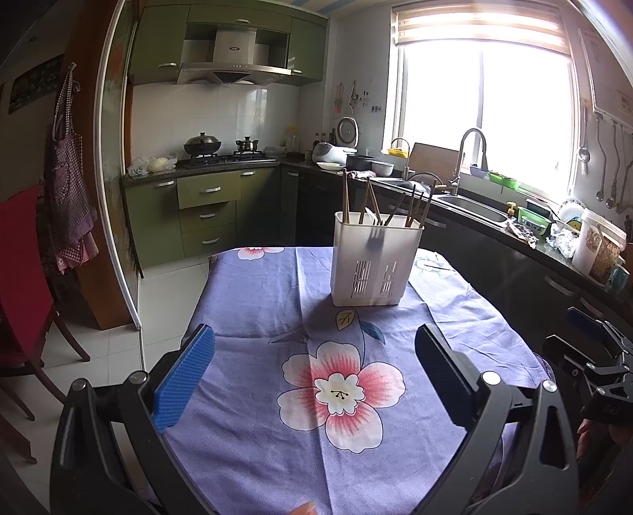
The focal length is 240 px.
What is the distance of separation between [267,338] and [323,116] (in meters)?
2.25

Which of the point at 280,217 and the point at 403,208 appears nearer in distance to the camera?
the point at 403,208

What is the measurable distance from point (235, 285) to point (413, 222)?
14.26 inches

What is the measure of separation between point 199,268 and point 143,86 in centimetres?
176.1

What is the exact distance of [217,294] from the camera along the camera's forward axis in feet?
1.45

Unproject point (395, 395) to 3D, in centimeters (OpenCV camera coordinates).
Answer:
(10.6, 17.7, 27.0)

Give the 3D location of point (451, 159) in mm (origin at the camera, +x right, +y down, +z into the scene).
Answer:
(874, -636, 1278)

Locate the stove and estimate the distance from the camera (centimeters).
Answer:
[220, 158], 178.9 centimeters

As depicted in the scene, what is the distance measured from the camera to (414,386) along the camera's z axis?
0.923ft

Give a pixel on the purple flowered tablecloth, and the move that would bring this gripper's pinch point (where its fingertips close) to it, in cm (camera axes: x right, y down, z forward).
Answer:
[254,302], offset (-10.9, 4.2, 29.9)

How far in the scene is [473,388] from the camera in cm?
6.1

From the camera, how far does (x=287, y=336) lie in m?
0.36

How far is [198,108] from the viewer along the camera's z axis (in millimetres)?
1732

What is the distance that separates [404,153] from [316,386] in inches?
68.11

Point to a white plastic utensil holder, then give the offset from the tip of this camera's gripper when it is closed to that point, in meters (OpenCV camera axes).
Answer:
(372,262), offset (0.095, -0.030, 0.261)

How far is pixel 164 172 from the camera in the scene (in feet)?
4.67

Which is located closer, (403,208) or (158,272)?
(403,208)

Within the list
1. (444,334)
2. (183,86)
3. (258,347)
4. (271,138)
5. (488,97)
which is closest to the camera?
(258,347)

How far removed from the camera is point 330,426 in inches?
9.15

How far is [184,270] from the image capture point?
1.80m
